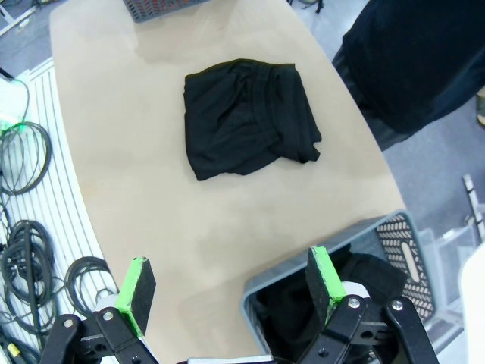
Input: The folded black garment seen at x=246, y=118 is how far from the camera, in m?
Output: Approx. 0.482 m.
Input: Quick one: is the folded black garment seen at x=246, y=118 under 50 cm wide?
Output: Yes.
